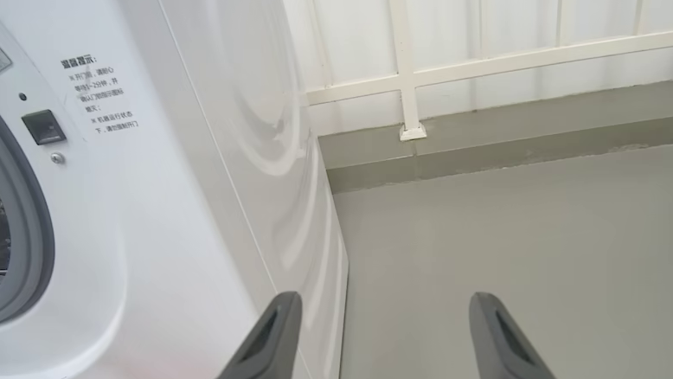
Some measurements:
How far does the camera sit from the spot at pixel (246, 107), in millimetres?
approximately 447 millimetres

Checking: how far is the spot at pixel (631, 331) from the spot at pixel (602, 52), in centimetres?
approximately 86.9 centimetres

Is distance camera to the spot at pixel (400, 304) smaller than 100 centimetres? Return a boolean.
true

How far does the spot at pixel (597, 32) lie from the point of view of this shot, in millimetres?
approximately 1179 millimetres

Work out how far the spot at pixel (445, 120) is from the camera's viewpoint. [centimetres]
approximately 136.5 centimetres

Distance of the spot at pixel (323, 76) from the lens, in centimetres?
approximately 132.3 centimetres

